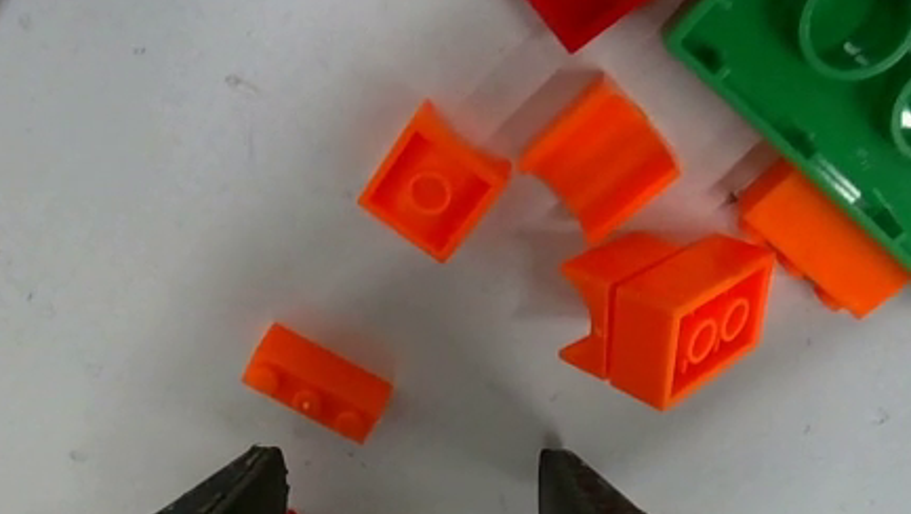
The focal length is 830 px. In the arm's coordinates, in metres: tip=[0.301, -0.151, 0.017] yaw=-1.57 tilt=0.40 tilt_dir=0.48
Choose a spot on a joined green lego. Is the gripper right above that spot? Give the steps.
Joined green lego: at (901, 38)
Where the gripper would land: (411, 450)
Error right in the image ≈ 0.063 m
Error up in the image ≈ 0.075 m
Image right, in the arm's axes = (cos(yaw), sin(yaw)) = (cos(-1.57), sin(-1.57)) = (0.001, -1.000)
Image up, in the arm's axes = (-sin(yaw), cos(yaw)) = (1.000, 0.001)
Move = error right * image right + error up * image up = 0.063 * (0.001, -1.000) + 0.075 * (1.000, 0.001) = (0.075, -0.063) m
New position = tip + move = (0.301, -0.151) + (0.075, -0.063) = (0.376, -0.214) m
Length of the move = sqrt(0.075^2 + (-0.063)^2) = 0.098 m
Lined up (within 0.02 m)? 0.098 >= 0.02, so no
